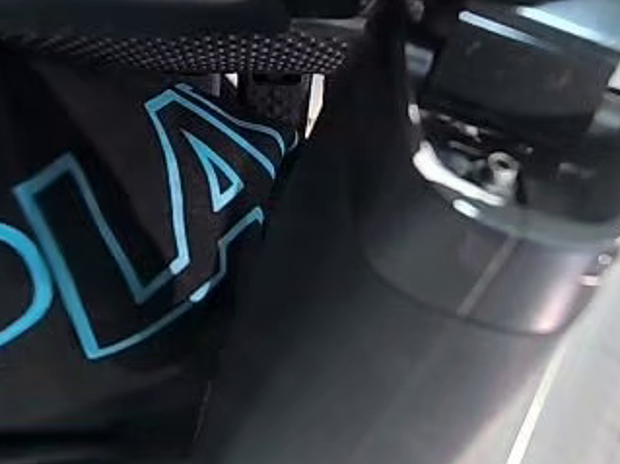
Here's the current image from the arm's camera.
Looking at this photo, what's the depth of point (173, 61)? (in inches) That's 3.4 inches.
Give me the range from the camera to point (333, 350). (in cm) Roughly 7.7 centimetres.
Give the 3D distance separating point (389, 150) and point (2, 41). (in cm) It comes to 5.5 centimetres.
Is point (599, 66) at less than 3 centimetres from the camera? No
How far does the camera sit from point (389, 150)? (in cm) About 6.6 centimetres from the camera.
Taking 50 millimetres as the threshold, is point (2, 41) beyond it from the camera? Yes
